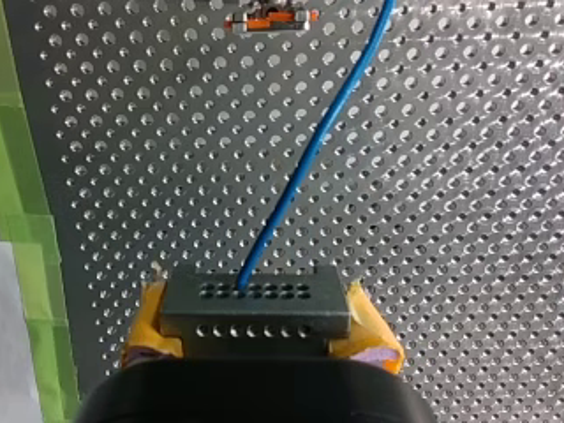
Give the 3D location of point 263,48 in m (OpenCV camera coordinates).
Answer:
(-0.014, -0.119, 0.391)

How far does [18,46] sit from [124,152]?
107 mm

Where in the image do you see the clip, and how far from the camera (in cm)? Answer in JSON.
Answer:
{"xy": [270, 20], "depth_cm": 23.2}

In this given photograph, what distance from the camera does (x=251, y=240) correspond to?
454 millimetres

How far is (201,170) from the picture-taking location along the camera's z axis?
430 mm

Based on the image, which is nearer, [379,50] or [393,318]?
[379,50]

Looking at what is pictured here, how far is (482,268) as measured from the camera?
0.469 m

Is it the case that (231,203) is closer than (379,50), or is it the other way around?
(379,50)

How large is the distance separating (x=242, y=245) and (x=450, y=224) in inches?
6.90

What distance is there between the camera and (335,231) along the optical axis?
1.484ft

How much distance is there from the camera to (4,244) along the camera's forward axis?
0.452 metres

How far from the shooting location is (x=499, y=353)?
507 mm

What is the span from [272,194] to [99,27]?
18.1cm

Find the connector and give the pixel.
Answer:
(256, 298)

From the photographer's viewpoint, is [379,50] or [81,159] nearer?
[379,50]

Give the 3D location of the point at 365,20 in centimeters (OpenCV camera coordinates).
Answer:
(5.9, -13.5, 38.5)

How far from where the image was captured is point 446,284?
476 mm

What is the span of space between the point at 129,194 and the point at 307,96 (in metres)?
0.166

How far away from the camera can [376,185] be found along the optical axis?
1.446 feet
